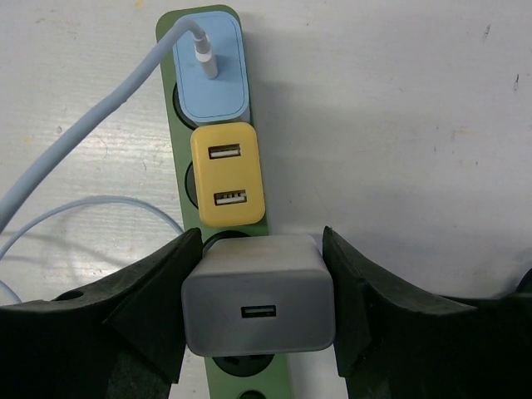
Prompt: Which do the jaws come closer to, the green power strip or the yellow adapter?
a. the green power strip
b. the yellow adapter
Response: b

